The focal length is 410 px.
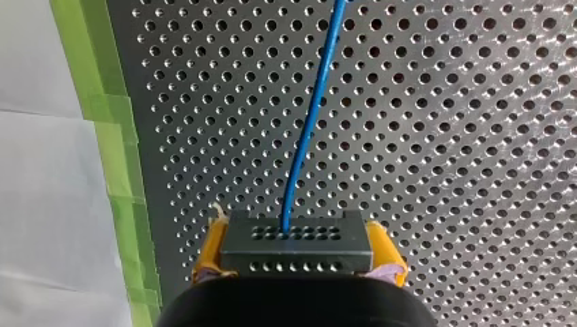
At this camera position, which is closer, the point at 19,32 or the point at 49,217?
the point at 19,32

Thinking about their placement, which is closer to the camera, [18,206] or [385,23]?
[385,23]

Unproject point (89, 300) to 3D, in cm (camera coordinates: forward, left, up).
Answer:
(51.5, 25.1, -15.7)

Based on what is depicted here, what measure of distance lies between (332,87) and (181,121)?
0.459 feet

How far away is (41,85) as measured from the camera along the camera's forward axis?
377mm

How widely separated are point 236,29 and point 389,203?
20.4 cm

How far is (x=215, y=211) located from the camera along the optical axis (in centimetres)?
41.5

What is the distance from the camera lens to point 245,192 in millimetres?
398

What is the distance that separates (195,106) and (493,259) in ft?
1.03

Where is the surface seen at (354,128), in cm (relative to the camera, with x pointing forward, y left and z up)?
(35.1, -5.5, 4.0)

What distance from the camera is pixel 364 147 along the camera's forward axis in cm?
35.9

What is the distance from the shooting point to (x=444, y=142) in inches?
13.55

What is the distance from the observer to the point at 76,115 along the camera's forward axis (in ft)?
1.27

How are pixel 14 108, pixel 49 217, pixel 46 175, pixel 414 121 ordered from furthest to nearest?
pixel 49 217, pixel 46 175, pixel 14 108, pixel 414 121

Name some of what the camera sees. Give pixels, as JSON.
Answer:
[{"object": "blue cable", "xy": [313, 102]}, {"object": "grey connector", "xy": [295, 250]}]

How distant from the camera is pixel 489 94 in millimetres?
320

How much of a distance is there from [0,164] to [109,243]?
13.8cm

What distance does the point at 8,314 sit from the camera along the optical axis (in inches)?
22.66
